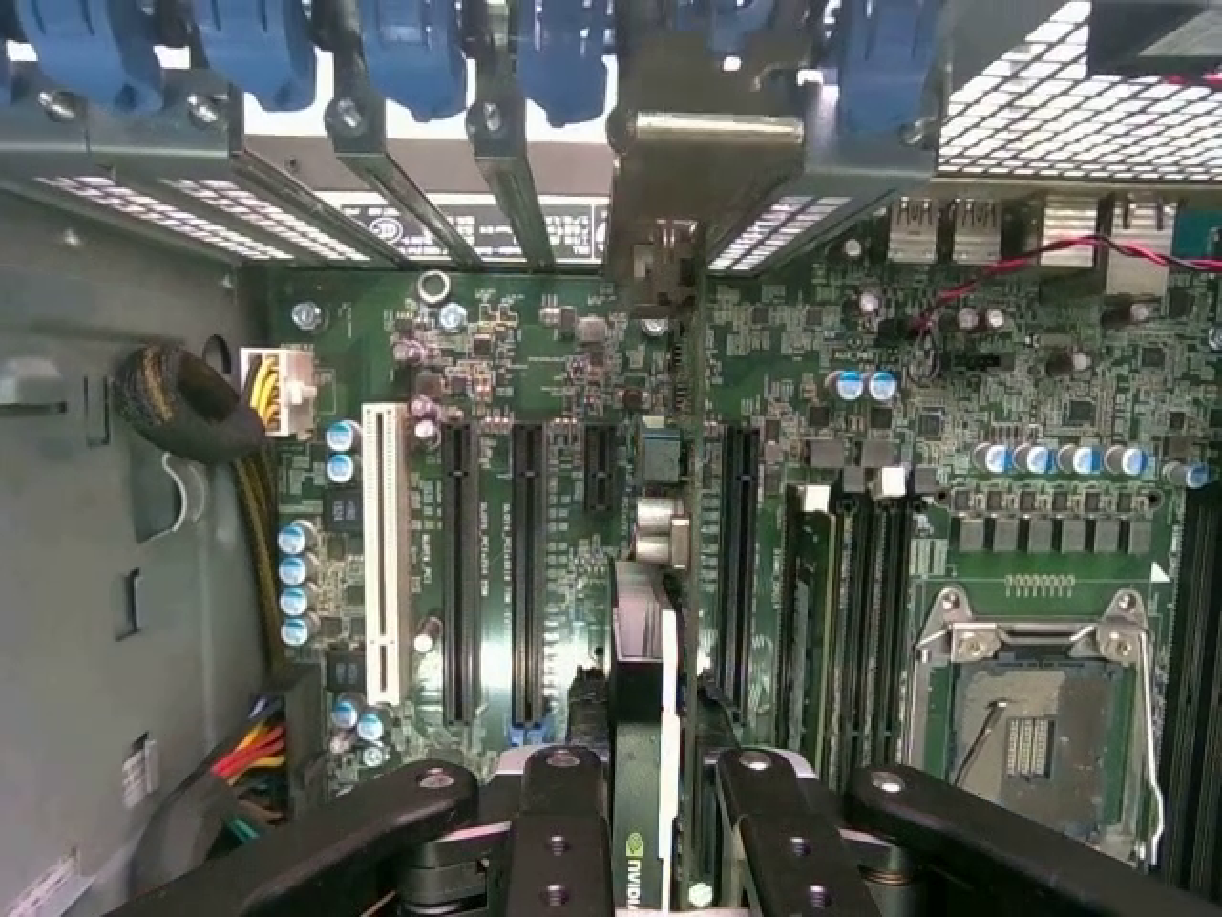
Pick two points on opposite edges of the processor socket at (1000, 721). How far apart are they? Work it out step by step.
Physical size ≈ 7.6 cm
Edges: (910, 719), (1152, 725)
Size in pixels = √((1152 − 910)² + (725 − 719)²) = 242 px
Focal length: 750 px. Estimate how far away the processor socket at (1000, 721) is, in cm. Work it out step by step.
Distance = focal length × physical size / size in pixels = 750 × 7.6 / 242 = 23.6 cm
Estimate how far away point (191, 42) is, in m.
0.10
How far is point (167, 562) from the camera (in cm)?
17.8
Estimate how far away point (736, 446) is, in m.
0.22
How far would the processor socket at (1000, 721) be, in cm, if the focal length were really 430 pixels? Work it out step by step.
Distance = focal length × physical size / size in pixels = 430 × 7.6 / 242 = 13.5 cm
